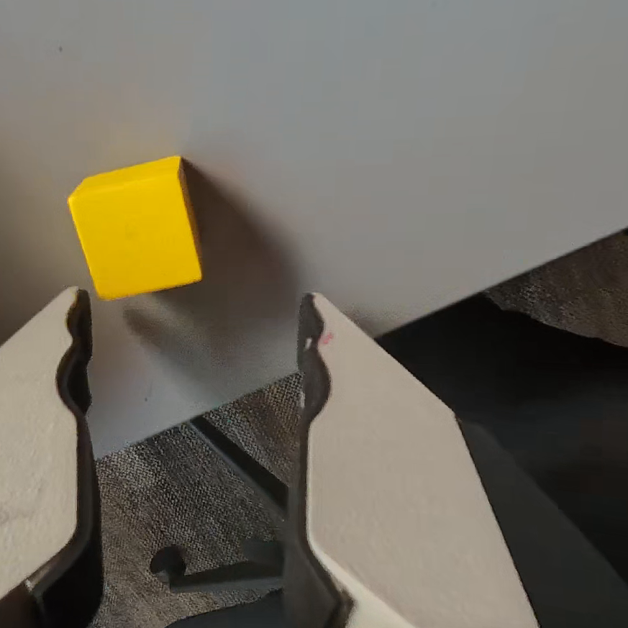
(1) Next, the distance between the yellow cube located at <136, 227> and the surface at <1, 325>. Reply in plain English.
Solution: Best guess: 6.1 centimeters.
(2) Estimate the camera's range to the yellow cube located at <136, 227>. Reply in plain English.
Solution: Approximately 12.4 centimeters.
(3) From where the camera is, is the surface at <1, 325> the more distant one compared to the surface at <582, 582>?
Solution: Yes.
